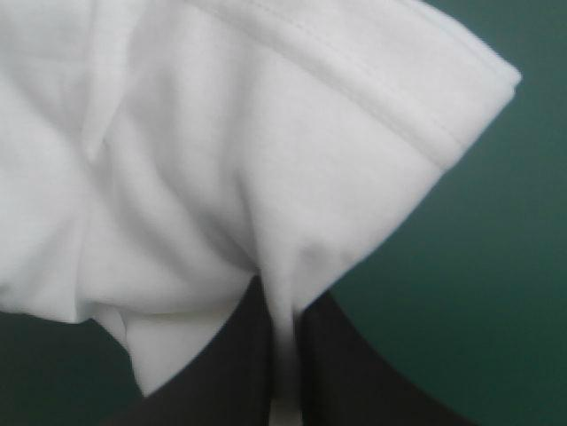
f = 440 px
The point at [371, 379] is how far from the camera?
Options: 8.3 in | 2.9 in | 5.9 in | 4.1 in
2.9 in

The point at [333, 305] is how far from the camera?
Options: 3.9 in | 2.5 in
3.9 in

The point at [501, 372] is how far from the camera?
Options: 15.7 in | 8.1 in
8.1 in

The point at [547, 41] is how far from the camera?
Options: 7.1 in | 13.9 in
7.1 in

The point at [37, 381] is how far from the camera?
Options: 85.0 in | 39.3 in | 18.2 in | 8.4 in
8.4 in

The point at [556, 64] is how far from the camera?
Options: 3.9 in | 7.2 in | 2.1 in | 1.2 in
7.2 in

